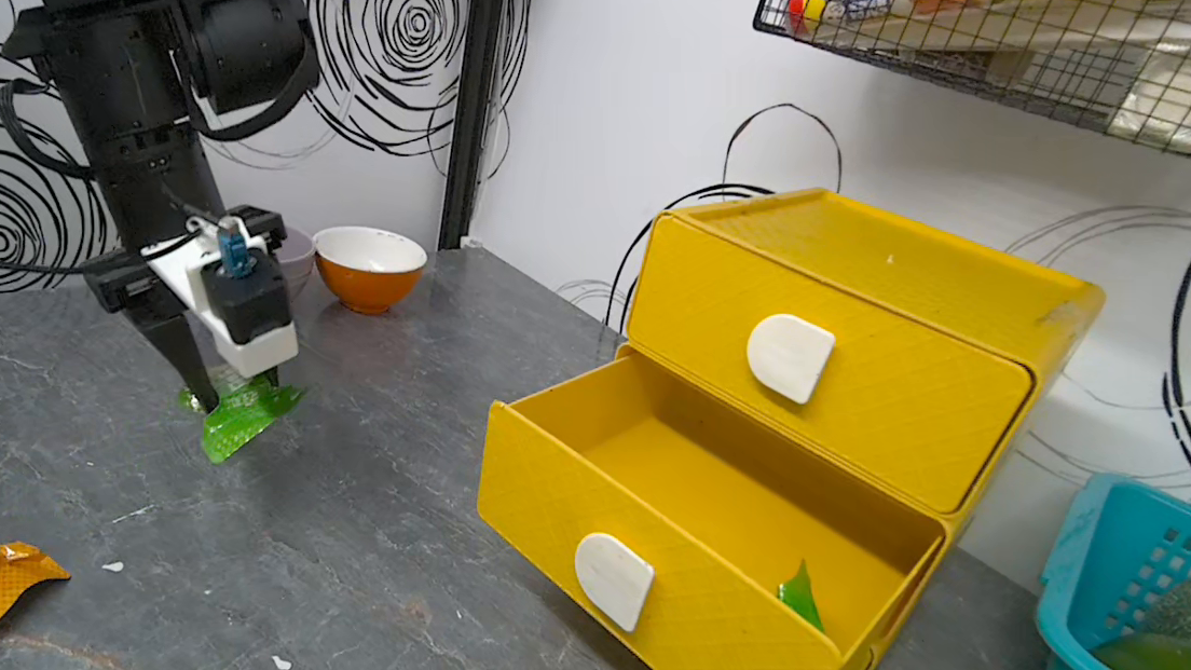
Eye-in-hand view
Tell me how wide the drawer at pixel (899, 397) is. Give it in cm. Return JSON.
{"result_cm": 7.0}
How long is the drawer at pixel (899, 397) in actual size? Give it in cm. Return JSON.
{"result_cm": 18.4}
